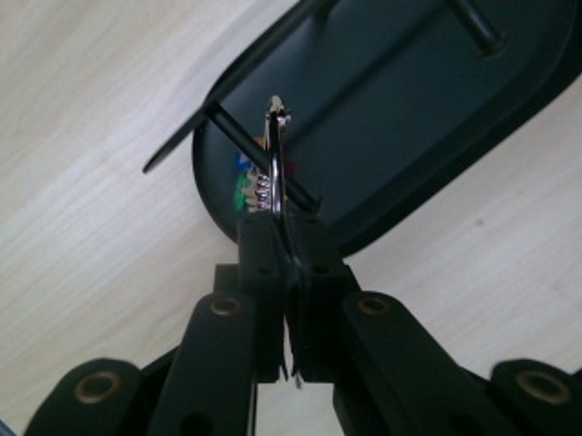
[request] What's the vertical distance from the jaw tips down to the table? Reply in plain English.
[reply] The fingertips are 18.2 centimeters off the table.
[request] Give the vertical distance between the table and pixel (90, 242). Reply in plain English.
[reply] Relative to the table, the height of pixel (90, 242) is 0.0 centimeters.
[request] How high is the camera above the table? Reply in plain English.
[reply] The lens's height over the table is 29.2 centimeters.
